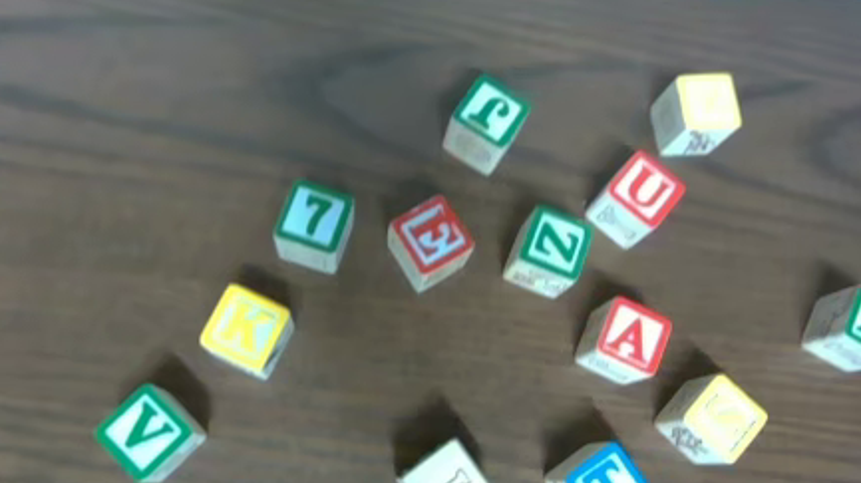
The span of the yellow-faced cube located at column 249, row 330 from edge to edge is 3.4 cm.
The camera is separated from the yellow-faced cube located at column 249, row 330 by 28.1 cm.
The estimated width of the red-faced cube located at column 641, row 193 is 4.1 cm.
